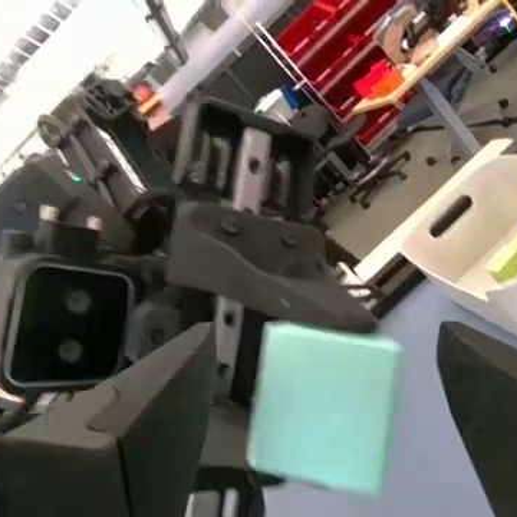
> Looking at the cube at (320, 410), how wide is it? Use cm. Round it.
3 centimetres
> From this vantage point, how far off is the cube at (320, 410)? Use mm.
98 millimetres
